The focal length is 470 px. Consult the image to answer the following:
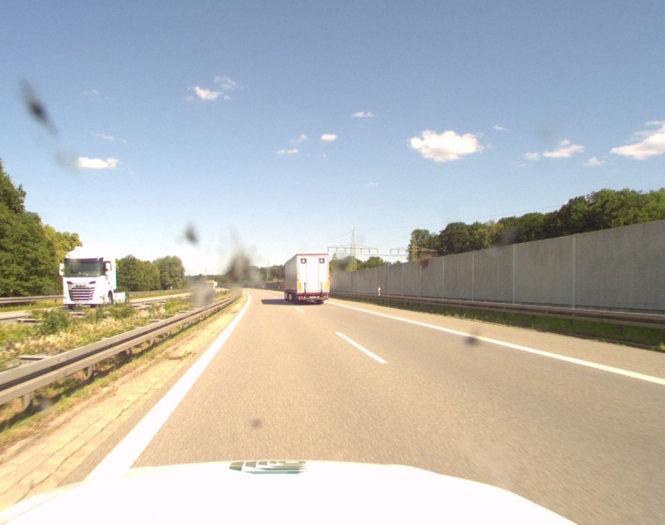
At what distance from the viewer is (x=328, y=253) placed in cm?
3627

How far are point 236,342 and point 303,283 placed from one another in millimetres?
23149

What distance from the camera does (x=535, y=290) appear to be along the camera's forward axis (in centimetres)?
2065

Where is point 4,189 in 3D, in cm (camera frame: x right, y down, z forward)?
(-4719, -1039, 6134)

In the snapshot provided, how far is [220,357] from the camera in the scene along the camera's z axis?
10.00m

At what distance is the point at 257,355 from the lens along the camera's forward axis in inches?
403

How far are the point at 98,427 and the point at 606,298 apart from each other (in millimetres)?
16364

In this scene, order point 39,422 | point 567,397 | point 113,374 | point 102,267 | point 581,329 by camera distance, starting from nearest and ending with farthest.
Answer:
point 39,422 < point 567,397 < point 113,374 < point 581,329 < point 102,267

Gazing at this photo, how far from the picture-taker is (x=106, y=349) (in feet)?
21.7

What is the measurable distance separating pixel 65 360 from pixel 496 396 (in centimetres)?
567

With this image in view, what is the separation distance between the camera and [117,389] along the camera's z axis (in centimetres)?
688

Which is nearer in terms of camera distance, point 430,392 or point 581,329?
point 430,392

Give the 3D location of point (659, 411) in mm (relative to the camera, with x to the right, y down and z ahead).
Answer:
(3717, 1729, 6076)

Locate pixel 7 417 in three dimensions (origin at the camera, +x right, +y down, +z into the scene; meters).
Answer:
(-3.54, 1.66, 4.56)

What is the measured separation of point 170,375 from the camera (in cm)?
796

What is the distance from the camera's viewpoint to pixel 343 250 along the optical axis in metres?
36.3

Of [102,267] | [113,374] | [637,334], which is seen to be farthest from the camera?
[102,267]

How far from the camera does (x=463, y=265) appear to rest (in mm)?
27399

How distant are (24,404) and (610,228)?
55.8ft

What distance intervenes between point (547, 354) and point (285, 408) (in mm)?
7064

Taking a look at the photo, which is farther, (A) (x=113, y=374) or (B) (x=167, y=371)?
(B) (x=167, y=371)

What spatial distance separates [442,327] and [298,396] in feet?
37.2

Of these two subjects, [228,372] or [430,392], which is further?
[228,372]
